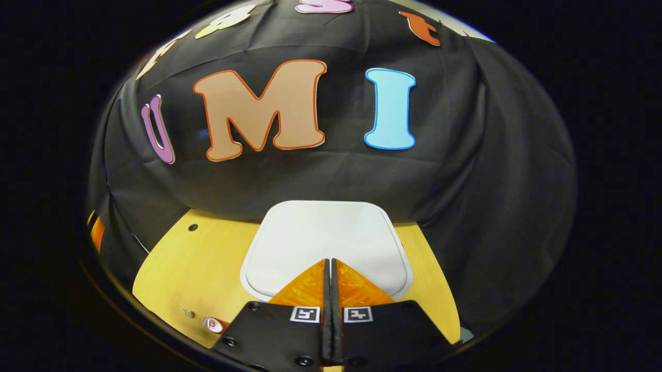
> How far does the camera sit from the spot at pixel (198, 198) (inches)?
I'd say 19.4 inches.
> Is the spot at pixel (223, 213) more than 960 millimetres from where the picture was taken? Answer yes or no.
No
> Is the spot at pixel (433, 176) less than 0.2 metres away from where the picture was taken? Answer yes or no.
No
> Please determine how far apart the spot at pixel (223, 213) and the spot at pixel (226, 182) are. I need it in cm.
Best guess: 17.7 centimetres.
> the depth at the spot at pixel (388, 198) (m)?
Roughly 0.547 metres from the viewpoint.
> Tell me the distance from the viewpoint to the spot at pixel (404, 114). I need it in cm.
It's 42.2 centimetres away.
